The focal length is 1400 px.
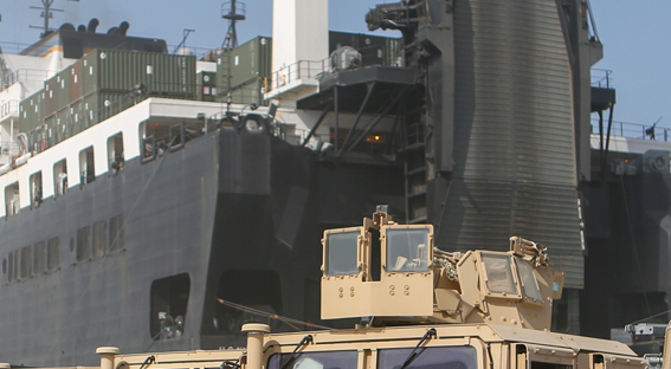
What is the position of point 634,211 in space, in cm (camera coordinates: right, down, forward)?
(796, 72, 3749)

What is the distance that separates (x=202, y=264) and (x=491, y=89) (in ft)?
25.9

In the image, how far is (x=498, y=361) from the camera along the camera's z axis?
10.5m

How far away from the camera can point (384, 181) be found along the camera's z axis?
34468 mm

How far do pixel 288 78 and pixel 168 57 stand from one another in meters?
6.58

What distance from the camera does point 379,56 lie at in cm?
3678

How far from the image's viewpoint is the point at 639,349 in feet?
63.3

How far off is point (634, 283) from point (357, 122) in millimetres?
8961

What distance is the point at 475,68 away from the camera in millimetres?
32465

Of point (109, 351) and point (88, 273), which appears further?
point (88, 273)

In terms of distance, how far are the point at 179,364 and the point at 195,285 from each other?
20.3 metres

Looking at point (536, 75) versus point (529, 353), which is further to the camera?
point (536, 75)

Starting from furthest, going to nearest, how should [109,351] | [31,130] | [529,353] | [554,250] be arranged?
[31,130] → [554,250] → [109,351] → [529,353]

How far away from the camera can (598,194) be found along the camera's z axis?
36.9 meters

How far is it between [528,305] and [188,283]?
22997mm

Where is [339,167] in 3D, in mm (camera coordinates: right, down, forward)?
(84, -415, 34135)

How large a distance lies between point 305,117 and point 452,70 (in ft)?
19.5

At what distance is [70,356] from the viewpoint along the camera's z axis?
3920 cm

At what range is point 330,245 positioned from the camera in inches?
525

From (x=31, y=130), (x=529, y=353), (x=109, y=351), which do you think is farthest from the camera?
(x=31, y=130)

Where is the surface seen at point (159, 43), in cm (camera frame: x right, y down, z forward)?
(-624, -500, 4958)

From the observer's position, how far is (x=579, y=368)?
11.3 m

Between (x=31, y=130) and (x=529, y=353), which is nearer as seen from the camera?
(x=529, y=353)
